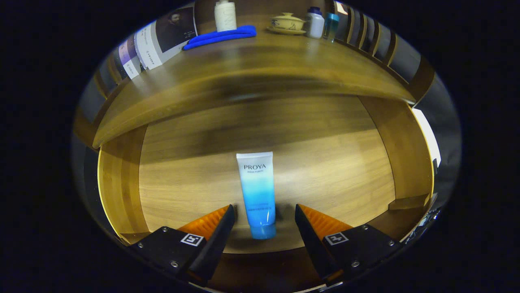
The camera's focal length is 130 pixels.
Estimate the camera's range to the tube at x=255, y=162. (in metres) 0.17
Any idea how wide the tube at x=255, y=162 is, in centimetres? 4
